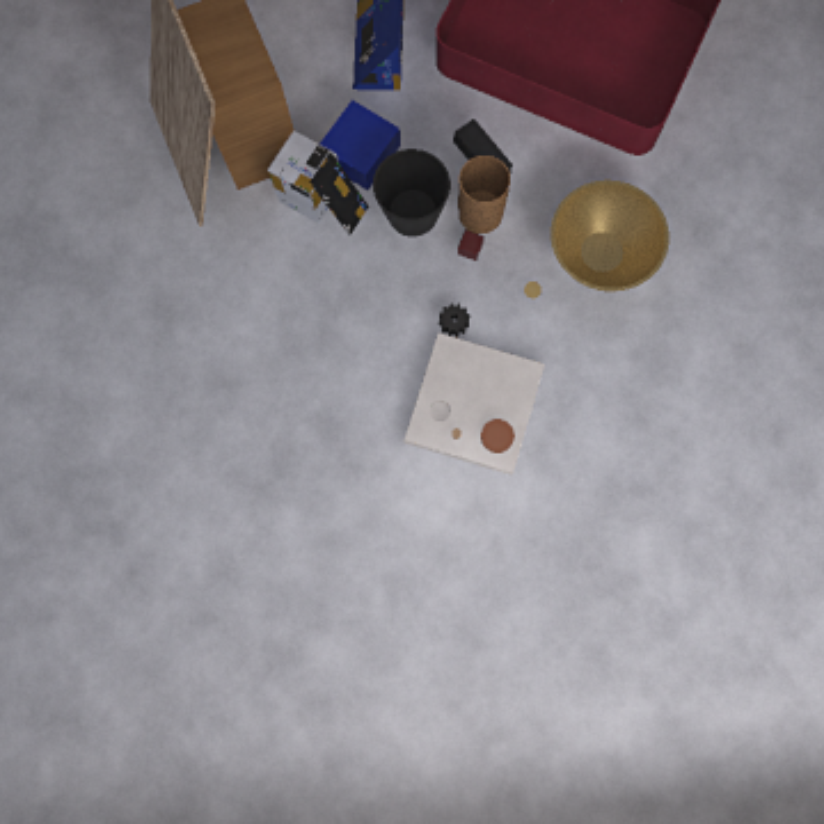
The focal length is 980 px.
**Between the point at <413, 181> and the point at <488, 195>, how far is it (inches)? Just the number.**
3.6

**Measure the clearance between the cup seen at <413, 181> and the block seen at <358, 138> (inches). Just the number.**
0.9

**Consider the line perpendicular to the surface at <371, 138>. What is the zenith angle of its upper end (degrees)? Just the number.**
1

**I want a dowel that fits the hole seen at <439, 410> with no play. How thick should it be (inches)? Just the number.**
0.9

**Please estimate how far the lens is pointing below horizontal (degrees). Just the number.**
78

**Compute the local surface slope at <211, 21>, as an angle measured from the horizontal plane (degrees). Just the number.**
0

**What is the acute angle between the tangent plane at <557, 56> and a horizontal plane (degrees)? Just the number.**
0

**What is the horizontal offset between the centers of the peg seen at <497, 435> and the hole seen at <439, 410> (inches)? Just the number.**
2.7

